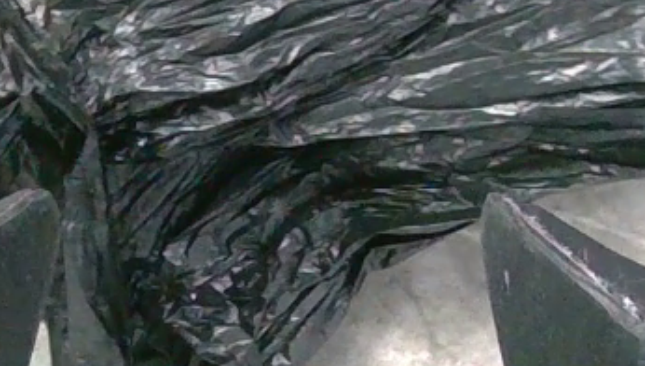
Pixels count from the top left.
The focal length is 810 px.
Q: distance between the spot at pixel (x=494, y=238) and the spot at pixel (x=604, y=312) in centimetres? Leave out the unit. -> 5.0
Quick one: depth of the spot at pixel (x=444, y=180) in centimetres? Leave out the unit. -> 20.0
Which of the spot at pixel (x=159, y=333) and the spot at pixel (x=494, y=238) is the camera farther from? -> spot at pixel (x=159, y=333)
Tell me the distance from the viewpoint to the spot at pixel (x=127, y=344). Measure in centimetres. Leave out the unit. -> 20.3
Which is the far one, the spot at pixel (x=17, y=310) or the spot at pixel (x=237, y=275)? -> spot at pixel (x=237, y=275)
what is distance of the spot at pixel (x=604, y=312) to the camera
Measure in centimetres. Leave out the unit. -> 9.3
